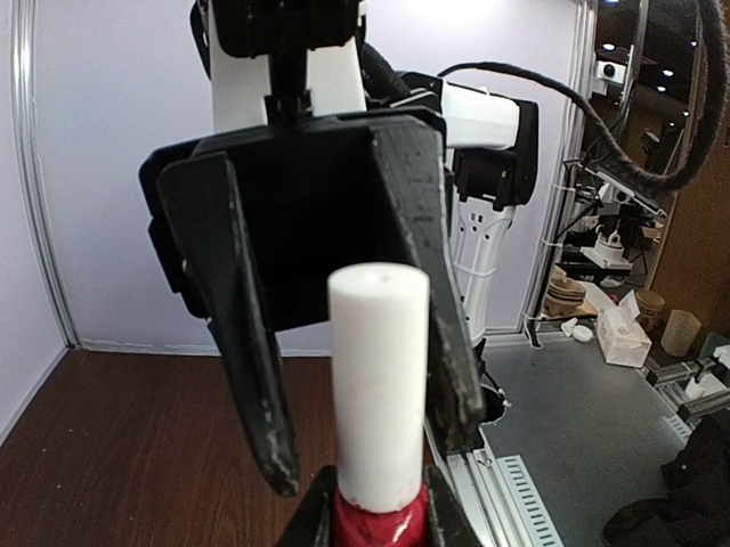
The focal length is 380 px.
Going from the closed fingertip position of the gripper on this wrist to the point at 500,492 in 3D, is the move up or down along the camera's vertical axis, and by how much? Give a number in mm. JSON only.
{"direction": "down", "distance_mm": 227}

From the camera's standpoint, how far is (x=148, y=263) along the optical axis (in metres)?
0.64

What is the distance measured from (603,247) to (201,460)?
1330mm

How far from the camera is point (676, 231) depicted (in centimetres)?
223.9

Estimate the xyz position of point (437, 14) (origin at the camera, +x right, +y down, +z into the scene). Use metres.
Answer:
(0.102, -0.442, 0.515)

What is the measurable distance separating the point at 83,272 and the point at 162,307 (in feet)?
0.63

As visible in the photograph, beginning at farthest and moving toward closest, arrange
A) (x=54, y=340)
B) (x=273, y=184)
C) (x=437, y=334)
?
(x=54, y=340) → (x=273, y=184) → (x=437, y=334)

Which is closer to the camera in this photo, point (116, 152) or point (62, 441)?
point (62, 441)

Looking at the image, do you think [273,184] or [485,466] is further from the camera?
[485,466]

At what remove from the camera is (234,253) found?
0.07 metres

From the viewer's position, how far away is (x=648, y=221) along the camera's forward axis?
3463 millimetres

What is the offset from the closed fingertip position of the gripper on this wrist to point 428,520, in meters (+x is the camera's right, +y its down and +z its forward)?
(0.010, -0.005, -0.026)

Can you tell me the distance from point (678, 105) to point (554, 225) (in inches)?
167.90

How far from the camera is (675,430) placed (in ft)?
1.71

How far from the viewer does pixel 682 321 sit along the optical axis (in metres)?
1.98

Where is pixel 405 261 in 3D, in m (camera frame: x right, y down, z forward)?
(0.006, -0.005, 0.080)

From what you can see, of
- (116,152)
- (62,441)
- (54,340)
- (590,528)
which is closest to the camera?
(590,528)

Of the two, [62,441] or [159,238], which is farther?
[62,441]

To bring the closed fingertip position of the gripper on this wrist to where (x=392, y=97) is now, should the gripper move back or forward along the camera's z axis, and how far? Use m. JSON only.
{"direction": "forward", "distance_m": 0.109}

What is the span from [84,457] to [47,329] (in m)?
0.34

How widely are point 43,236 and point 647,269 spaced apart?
4216mm

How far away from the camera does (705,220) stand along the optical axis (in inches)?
76.53

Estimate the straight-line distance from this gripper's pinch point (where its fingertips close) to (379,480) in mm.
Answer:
39

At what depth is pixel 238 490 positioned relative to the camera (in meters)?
0.43

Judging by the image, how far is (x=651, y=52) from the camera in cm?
302.1

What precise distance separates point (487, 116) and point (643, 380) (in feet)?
2.19

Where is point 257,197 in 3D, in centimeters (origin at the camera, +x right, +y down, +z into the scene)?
(-3.4, -2.5, 10.5)
